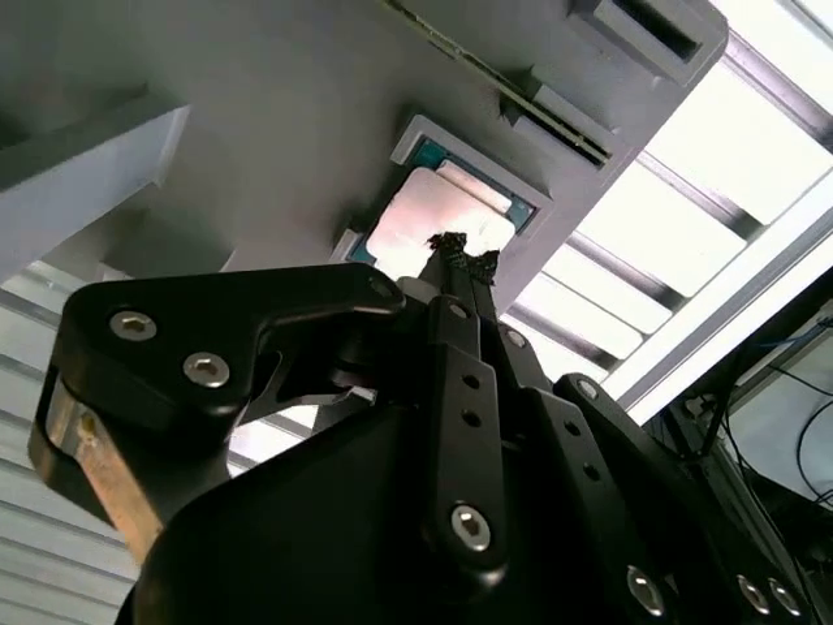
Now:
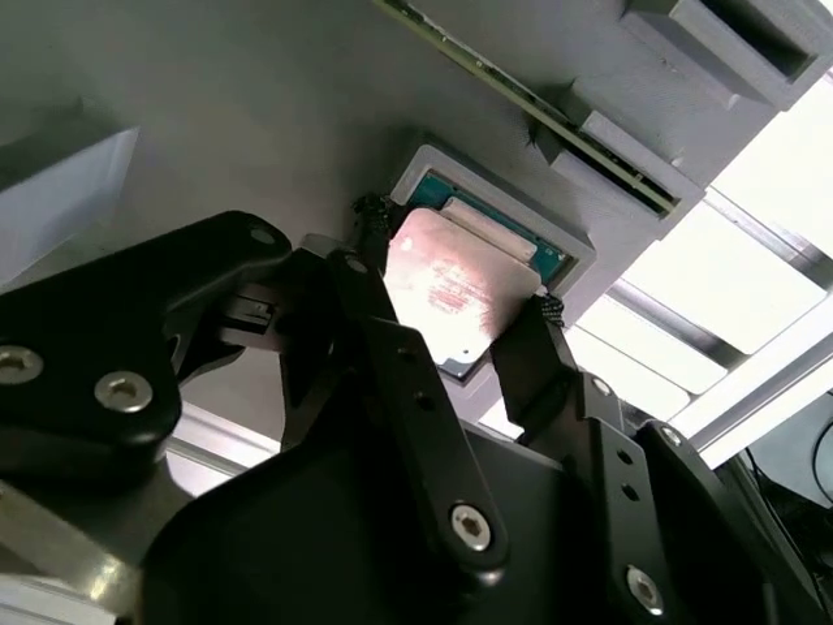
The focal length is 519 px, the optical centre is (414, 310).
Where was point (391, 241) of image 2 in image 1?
[391, 192]
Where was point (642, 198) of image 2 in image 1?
[584, 153]
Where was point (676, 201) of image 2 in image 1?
[609, 155]
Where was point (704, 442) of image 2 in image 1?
[656, 380]
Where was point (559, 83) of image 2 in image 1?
[521, 68]
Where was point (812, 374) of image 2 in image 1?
[742, 314]
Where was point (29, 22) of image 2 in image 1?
[112, 21]
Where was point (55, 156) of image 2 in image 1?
[135, 121]
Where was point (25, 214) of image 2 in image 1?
[115, 163]
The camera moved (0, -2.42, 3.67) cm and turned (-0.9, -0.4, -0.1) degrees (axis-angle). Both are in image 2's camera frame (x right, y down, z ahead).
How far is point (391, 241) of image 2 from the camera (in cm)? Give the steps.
In image 1: (391, 192)
Lens distortion: small
Corrected for the turn = (391, 192) rotated by (0.9, 0.4, 0.1) degrees = (395, 183)
Disparity in y = 183 - 241 = -58 px
Pixels from centre = 183 - 310 = -127 px
Depth = (focal length * move down - pixels from centre * move ahead) / disparity = (519 * (-2.42) - (-127) * 3.67) / (-58) = (-1255.98 - (-466.09)) / (-58) = -789.89 / (-58) = 13.6 cm
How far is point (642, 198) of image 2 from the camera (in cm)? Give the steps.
In image 1: (584, 153)
Lens distortion: small
Corrected for the turn = (584, 153) rotated by (0.9, 0.4, 0.1) degrees = (589, 144)
Disparity in y = 144 - 198 = -54 px
Pixels from centre = 144 - 310 = -166 px
Depth = (focal length * move down - pixels from centre * move ahead) / disparity = (519 * (-2.42) - (-166) * 3.67) / (-54) = (-1255.98 - (-609.22)) / (-54) = -646.76 / (-54) = 12.0 cm
